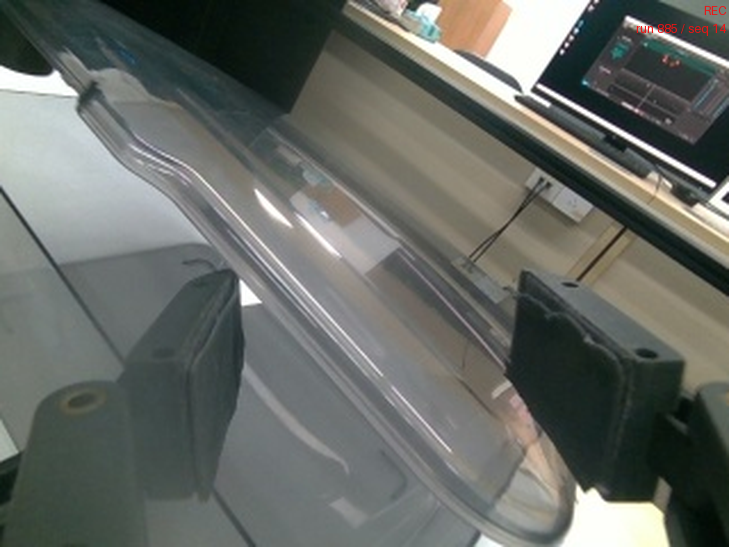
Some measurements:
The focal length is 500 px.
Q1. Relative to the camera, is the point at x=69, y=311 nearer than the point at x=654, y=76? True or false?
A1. True.

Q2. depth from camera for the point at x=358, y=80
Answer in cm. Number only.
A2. 156

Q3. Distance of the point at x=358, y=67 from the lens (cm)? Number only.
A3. 155

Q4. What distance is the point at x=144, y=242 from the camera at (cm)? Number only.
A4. 30

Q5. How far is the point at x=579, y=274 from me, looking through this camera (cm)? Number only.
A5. 135

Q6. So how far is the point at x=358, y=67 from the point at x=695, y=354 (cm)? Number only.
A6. 122

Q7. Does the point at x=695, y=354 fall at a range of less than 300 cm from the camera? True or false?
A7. True.

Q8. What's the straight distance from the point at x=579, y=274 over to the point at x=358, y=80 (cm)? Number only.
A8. 87

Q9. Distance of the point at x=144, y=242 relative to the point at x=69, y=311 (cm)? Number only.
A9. 18

